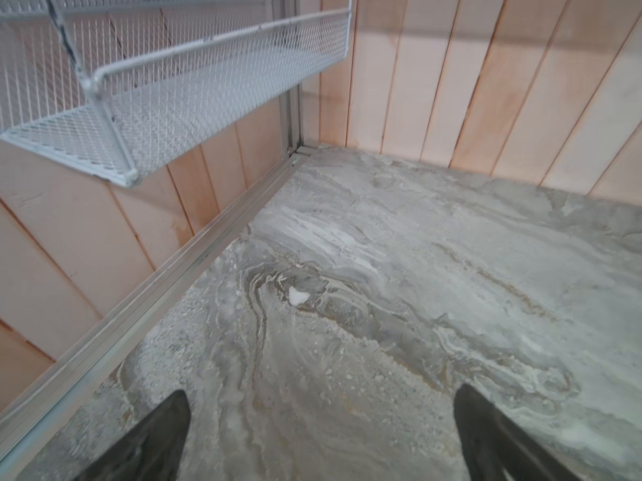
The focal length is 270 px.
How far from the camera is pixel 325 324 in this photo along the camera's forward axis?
0.23m

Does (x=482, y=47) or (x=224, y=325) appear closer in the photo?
(x=224, y=325)

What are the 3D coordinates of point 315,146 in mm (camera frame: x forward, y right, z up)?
(521, -11, 168)

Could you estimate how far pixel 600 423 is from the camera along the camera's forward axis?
0.18m

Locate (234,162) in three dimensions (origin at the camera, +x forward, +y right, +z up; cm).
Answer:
(41.8, -13.3, 11.1)

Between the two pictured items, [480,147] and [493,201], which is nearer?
[493,201]

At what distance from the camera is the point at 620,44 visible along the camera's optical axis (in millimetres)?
322

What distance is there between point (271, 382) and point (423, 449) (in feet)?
0.36

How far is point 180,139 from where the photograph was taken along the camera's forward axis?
0.518ft

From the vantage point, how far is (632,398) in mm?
192

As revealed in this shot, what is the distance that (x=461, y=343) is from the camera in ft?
0.73

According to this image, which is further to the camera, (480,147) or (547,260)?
(480,147)

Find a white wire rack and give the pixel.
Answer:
[153, 91]

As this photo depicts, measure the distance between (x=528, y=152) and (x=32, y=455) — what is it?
2.000ft

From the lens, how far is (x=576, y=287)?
264 mm

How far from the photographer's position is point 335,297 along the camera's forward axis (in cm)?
25.3

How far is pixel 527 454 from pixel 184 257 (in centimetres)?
34.5

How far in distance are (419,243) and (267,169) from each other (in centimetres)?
31.0
